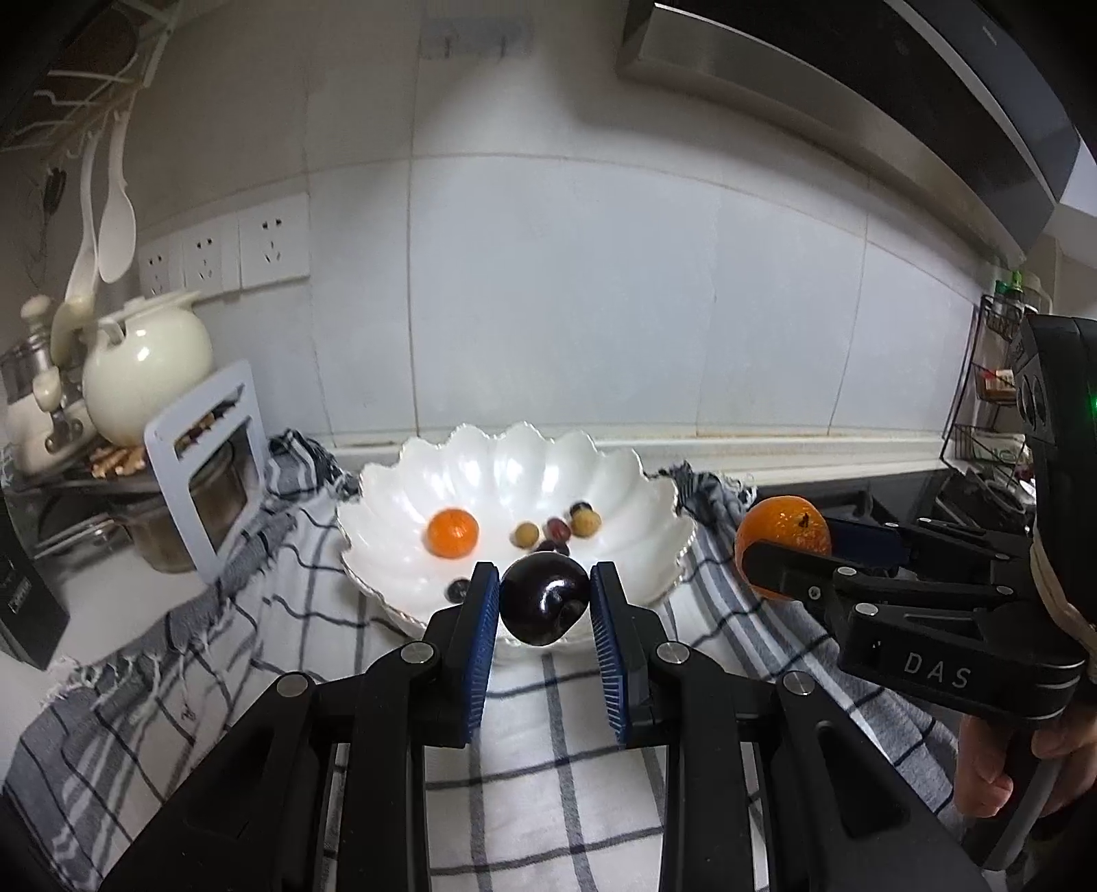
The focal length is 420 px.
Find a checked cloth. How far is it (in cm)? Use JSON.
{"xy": [549, 769], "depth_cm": 20.3}
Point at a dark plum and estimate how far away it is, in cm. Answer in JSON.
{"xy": [546, 599], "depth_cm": 11.3}
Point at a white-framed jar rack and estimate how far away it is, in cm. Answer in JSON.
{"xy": [206, 467], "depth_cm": 30.1}
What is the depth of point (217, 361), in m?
0.370
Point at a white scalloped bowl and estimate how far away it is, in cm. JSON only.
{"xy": [618, 474], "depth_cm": 41.5}
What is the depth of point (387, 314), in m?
0.390
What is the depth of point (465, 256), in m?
0.373
